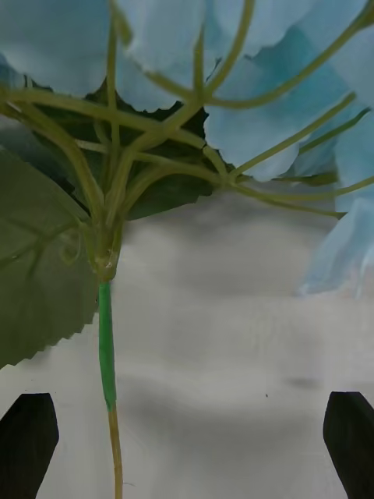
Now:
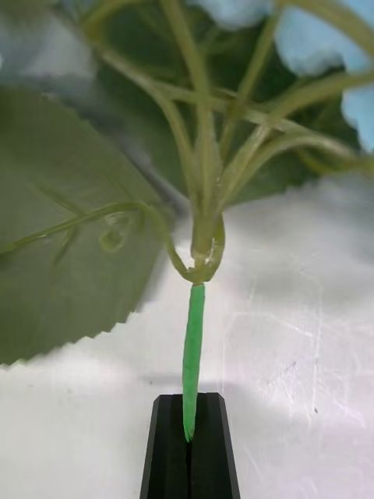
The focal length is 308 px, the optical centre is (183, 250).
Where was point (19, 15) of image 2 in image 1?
out of view
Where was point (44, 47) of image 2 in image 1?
out of view
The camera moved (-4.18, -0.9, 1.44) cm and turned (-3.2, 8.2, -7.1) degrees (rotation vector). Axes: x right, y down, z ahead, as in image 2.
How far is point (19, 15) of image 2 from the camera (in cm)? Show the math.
Match in image 1: out of view, so can't triangulate
Depth by eye ≈ 8.5 cm
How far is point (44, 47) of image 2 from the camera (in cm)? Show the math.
Match in image 1: out of view, so can't triangulate
Depth by eye ≈ 8.4 cm
